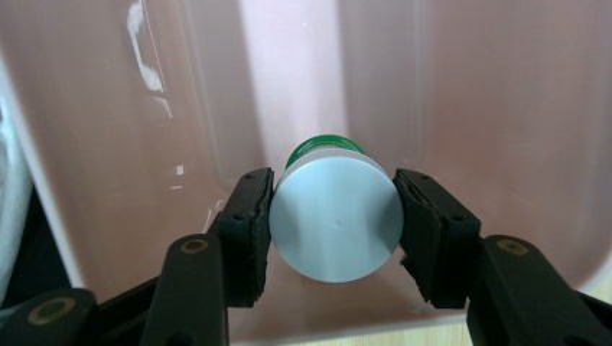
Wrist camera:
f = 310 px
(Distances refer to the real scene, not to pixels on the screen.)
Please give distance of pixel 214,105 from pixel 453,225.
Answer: Roughly 16.4 cm in a straight line.
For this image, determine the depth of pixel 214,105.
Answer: 19.5 cm, roughly.
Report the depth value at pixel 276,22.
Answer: 18.4 cm.
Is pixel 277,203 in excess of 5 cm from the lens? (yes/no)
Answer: yes
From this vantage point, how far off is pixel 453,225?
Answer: Depth: 6.8 cm.
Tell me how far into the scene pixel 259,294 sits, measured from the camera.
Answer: 7.7 cm from the camera.
